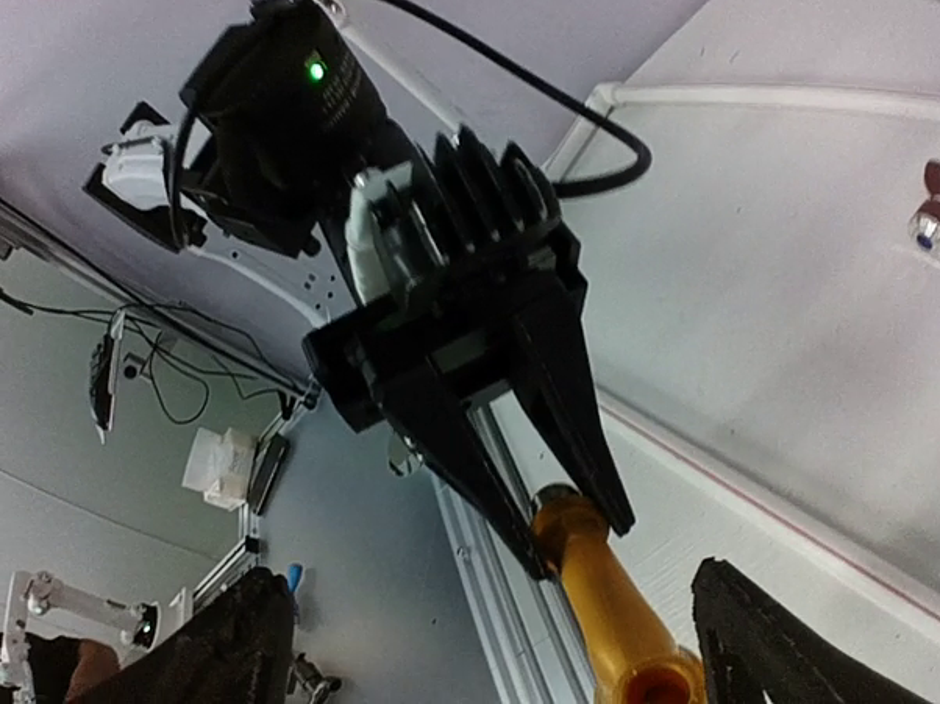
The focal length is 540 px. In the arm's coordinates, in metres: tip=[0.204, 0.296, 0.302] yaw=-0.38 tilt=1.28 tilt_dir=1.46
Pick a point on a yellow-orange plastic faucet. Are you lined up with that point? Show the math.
Yellow-orange plastic faucet: pixel (640, 665)
Where the gripper would land, going straight down: (618, 622)
Gap right in the picture ≈ 0.011 m
Gap up in the picture ≈ -0.014 m
Picture right, in the arm's axes = (cos(yaw), sin(yaw)) = (cos(-0.38), sin(-0.38)) = (0.929, -0.371)
Picture up, in the arm's axes = (-sin(yaw), cos(yaw)) = (0.371, 0.929)
Move = gap right · picture right + gap up · picture up = 0.011 · (0.929, -0.371) + (-0.014) · (0.371, 0.929) = (0.005, -0.017) m
Goal = tip + move = (0.204, 0.296) + (0.005, -0.017) = (0.209, 0.279) m
Distance to move = √(0.005² + (-0.017)²) = 0.018 m
Lined up (within 0.02 m)? 0.018 < 0.02, so yes
